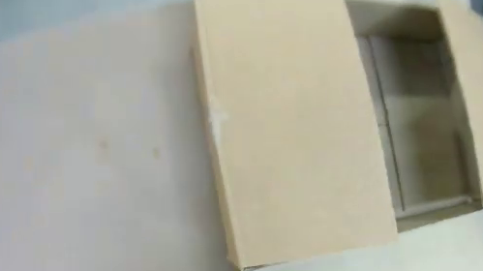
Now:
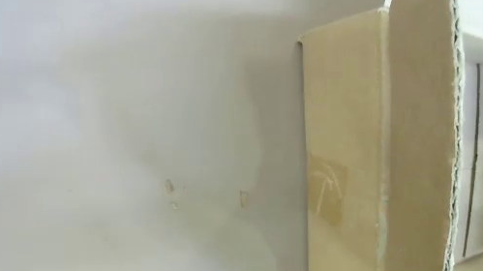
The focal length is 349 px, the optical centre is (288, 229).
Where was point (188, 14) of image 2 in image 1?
[117, 42]
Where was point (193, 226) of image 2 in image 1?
[122, 173]
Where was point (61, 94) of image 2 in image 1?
[46, 95]
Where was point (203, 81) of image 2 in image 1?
[127, 79]
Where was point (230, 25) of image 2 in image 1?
[144, 44]
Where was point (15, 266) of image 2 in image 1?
[9, 203]
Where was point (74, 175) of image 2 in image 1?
[49, 141]
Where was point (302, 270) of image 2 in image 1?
[214, 211]
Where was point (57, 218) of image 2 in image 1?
[38, 169]
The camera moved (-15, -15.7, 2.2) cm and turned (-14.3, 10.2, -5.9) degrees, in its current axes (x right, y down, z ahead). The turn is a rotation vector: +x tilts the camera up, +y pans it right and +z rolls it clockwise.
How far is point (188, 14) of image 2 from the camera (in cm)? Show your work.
In image 1: (117, 42)
Lens distortion: too large to triangulate
Depth by eye ≈ 20.6 cm
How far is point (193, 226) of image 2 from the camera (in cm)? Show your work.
In image 1: (122, 173)
Lens distortion: too large to triangulate
Depth by eye ≈ 25.8 cm
